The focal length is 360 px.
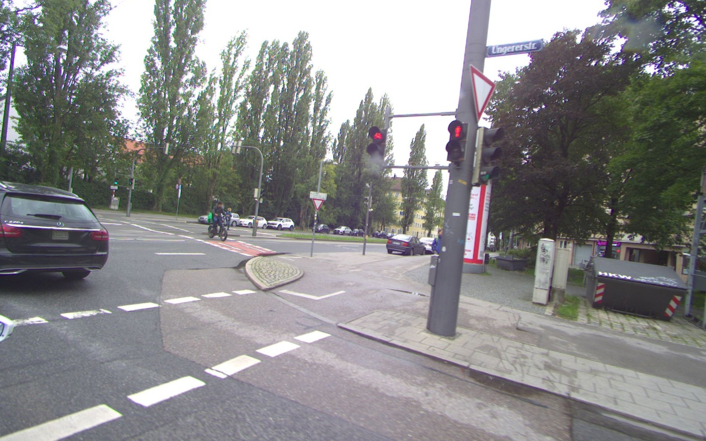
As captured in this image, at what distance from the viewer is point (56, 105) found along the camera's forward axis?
3022 centimetres

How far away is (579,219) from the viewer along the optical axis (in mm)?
22850

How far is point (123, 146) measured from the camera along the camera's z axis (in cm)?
4003

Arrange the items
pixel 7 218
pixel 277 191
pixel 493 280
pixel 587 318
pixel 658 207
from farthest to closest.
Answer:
pixel 277 191, pixel 658 207, pixel 493 280, pixel 587 318, pixel 7 218

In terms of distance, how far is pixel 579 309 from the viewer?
9.24 metres

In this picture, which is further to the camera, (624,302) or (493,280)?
(493,280)

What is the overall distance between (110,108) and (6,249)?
3401 centimetres

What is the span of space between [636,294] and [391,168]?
7.35 m

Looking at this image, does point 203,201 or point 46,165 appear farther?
point 203,201

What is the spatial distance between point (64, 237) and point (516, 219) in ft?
67.9

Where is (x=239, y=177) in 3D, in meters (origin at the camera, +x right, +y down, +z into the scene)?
(-16.22, -7.26, 51.40)

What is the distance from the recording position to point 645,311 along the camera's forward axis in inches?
363

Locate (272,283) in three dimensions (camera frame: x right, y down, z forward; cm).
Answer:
(-184, 114, 813)

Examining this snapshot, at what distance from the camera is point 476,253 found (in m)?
15.2

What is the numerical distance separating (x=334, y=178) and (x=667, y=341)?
7280 centimetres

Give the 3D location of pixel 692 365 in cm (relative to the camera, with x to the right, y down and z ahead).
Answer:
(527, 203, 566)

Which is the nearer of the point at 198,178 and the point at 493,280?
the point at 493,280

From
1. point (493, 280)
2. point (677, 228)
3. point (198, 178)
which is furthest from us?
point (198, 178)

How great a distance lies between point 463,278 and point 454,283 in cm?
22

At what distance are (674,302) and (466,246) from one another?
6.79 meters

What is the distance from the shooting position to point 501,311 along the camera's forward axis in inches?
312

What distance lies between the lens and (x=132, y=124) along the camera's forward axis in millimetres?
37530

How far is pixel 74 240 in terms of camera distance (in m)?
5.12
